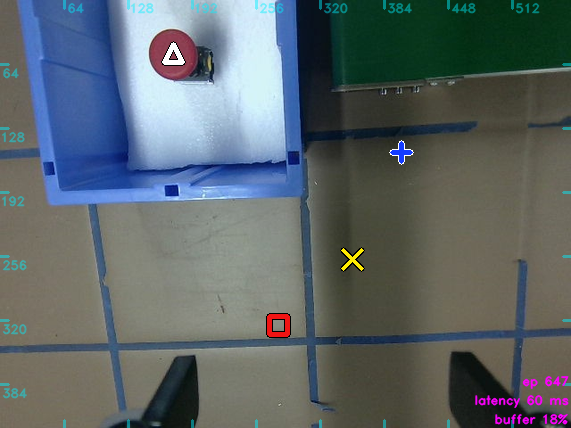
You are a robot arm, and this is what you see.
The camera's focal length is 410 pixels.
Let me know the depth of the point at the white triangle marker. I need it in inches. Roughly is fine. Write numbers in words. Thirteen inches
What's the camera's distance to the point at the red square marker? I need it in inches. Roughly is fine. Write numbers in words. Nineteen inches
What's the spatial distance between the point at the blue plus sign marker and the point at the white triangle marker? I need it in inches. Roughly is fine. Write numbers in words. Ten inches
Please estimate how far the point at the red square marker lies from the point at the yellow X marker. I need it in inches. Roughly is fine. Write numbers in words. Five inches
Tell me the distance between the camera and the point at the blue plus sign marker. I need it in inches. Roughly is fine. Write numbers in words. Seventeen inches
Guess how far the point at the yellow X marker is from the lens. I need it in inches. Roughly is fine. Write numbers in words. Eighteen inches
